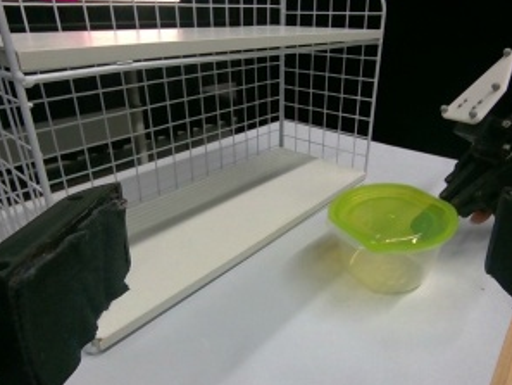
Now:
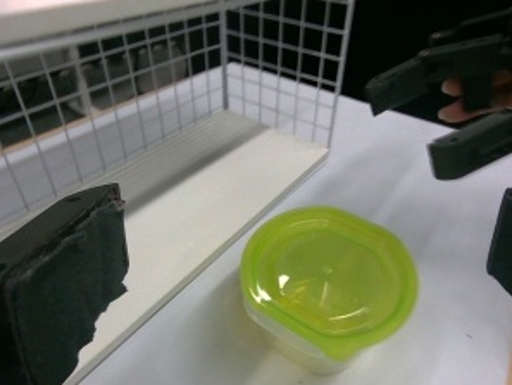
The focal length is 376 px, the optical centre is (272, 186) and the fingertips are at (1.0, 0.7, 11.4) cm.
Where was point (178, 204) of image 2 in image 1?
[245, 204]
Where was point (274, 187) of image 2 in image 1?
[320, 195]
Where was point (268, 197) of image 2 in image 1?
[314, 201]
